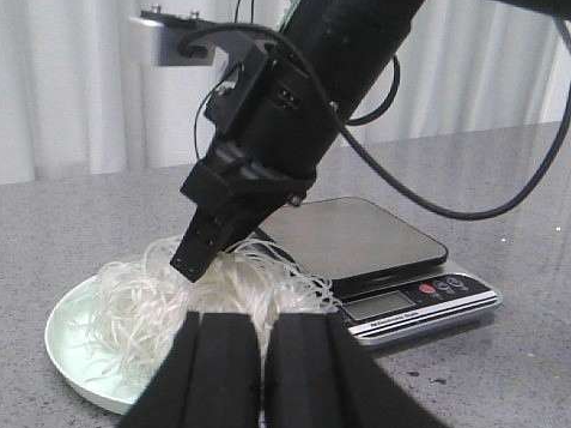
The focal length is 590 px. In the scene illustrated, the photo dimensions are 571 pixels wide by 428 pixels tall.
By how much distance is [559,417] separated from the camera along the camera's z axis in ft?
1.210

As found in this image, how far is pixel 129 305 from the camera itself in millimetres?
377

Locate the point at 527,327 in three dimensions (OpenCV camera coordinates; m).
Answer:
(0.186, 0.088, 0.462)

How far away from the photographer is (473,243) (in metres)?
0.609

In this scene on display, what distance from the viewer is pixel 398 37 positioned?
317 millimetres

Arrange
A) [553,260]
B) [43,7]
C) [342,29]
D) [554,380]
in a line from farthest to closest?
[43,7] > [553,260] > [554,380] > [342,29]

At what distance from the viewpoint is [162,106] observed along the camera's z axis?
2.543ft

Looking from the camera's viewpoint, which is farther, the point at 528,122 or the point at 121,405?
the point at 528,122

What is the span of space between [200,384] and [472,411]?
1.059 feet

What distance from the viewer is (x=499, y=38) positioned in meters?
1.018

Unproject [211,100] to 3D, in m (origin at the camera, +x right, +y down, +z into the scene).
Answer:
(-0.043, -0.066, 0.342)

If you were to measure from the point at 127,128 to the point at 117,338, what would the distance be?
0.449m

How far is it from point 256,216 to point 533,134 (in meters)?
0.861

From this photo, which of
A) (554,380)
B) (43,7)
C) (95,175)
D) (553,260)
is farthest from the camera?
(95,175)

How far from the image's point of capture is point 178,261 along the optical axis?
35.2 cm

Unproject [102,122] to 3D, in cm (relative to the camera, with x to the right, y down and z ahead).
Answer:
(-22.8, -11.3, 72.5)

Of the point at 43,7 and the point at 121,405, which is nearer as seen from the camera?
the point at 121,405

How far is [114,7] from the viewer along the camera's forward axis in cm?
69.5

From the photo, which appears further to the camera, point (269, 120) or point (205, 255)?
point (205, 255)

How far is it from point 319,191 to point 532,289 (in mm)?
292

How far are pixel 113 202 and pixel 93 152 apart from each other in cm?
11.0

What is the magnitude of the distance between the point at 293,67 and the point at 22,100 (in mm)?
485

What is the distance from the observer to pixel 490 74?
1037 mm
